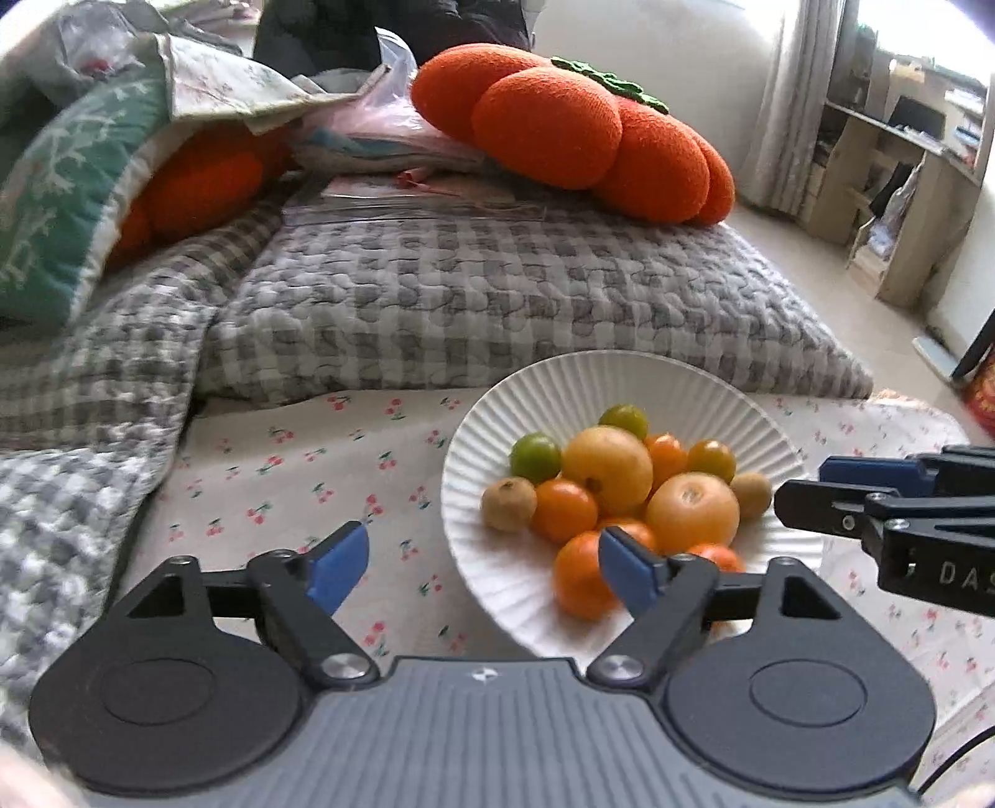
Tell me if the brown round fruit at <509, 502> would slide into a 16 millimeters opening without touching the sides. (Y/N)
N

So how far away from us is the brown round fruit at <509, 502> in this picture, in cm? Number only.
21.1

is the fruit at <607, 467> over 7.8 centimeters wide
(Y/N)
N

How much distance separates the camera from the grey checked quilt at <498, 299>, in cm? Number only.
31.1

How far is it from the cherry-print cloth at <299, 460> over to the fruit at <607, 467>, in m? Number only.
0.187

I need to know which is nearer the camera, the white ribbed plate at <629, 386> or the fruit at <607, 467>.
fruit

